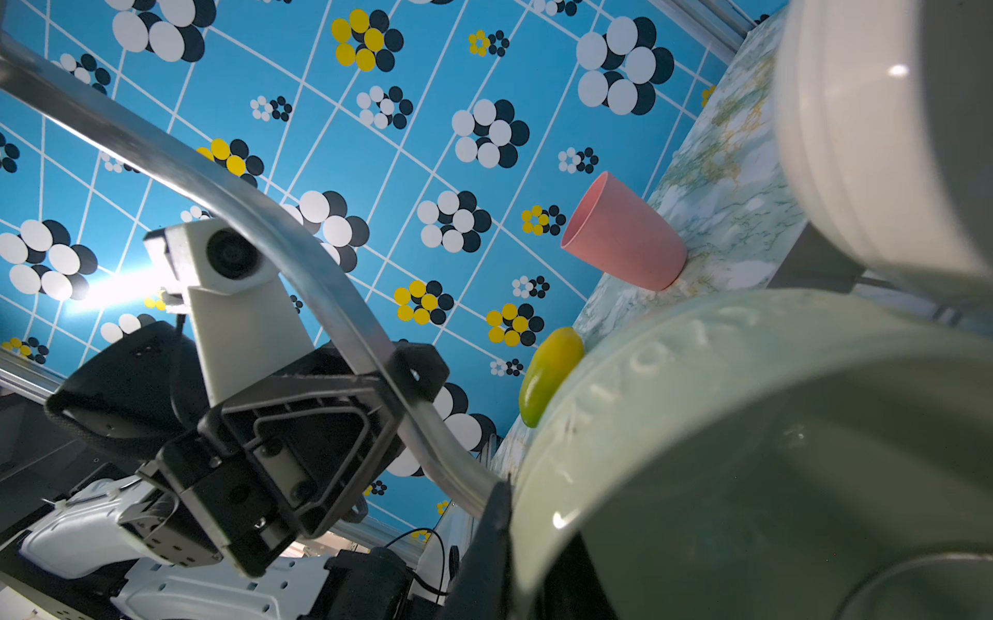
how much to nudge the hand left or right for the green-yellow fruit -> Best guess: 51 mm to the right.
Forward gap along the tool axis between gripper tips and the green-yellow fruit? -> The green-yellow fruit: 284 mm.
